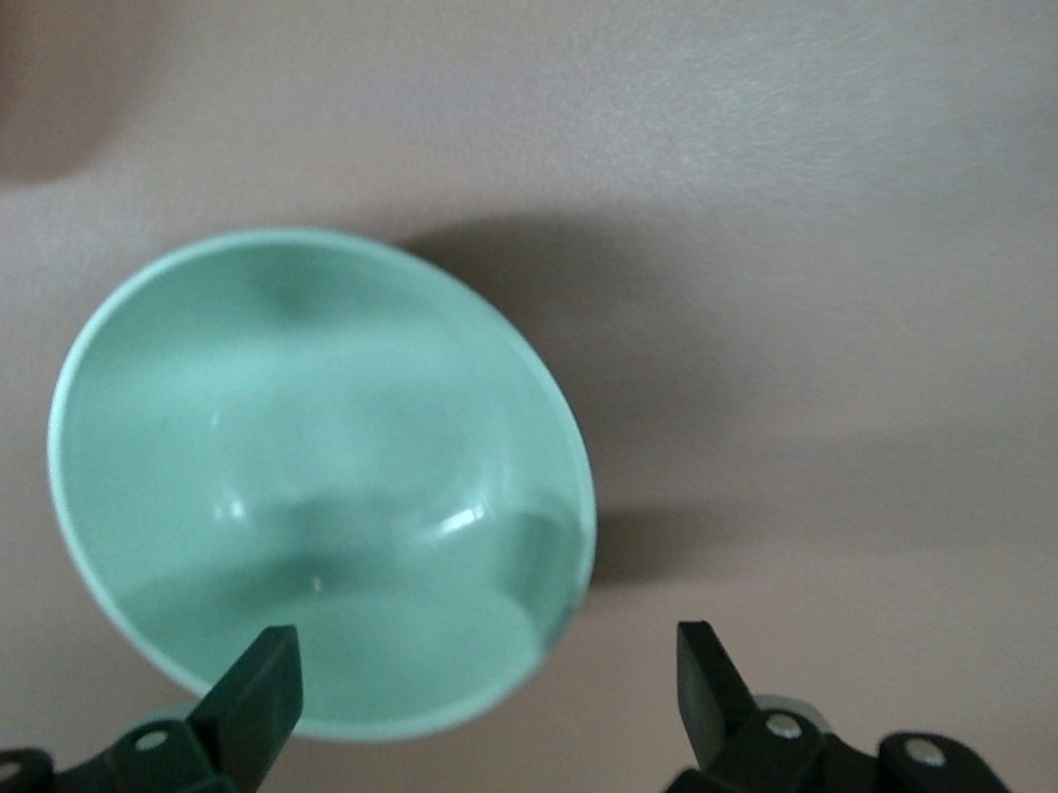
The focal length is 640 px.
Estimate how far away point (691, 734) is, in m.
0.134
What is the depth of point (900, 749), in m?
0.096
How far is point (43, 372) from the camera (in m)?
0.208
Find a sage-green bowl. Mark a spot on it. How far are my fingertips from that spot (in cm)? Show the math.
Where the fingertips would meet: pixel (491, 631), depth ≈ 16.4 cm
Sage-green bowl: pixel (298, 479), depth ≈ 20.5 cm
Forward = object depth − fingertip depth = 20.5 − 16.4 = 4.1 cm
Right of the fingertips ≈ -6.5 cm
Down from the fingertips ≈ -3.4 cm
Straight-line distance = √(forward² + right² + down²) = √(4.1² + (-6.5)² + (-3.4)²) = 8.4 cm
